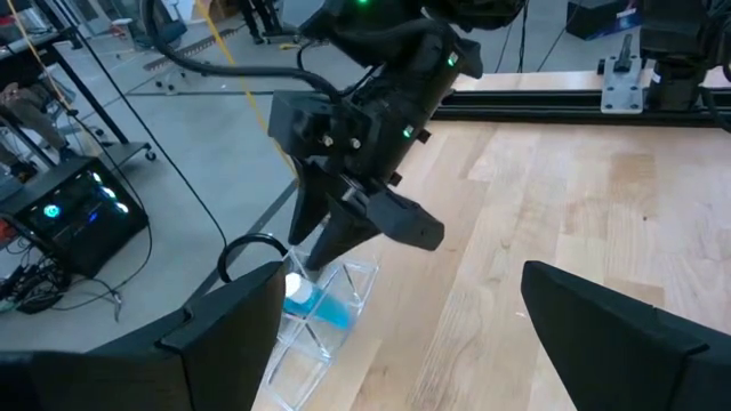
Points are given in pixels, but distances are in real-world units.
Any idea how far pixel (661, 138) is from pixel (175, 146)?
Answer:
312.8 cm
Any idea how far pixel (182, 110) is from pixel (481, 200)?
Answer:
368.4 cm
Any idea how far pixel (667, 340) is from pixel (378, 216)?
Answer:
18.2 cm
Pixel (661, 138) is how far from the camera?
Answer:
48.5 cm
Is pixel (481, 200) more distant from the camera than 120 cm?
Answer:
No
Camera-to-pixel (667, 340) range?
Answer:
6.1 cm
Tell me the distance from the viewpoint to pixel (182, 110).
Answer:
349.0 cm
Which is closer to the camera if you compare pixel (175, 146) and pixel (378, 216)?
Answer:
Pixel (378, 216)
